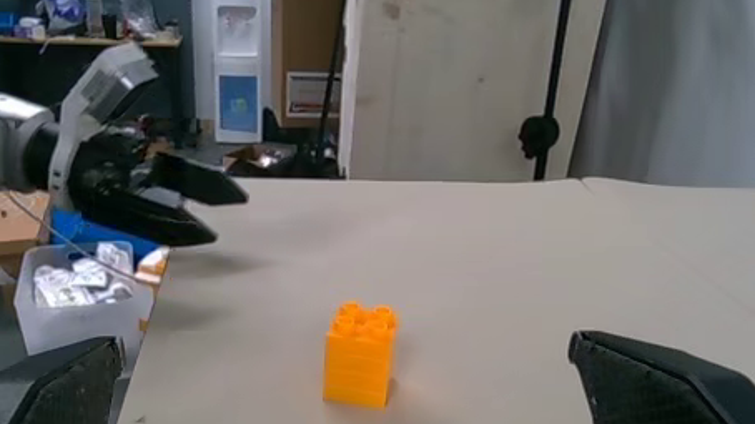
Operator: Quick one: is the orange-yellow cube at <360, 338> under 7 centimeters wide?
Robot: yes
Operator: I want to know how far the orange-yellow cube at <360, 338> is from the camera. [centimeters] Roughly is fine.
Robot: 31 centimeters
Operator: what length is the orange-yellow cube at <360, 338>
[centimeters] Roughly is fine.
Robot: 5 centimeters
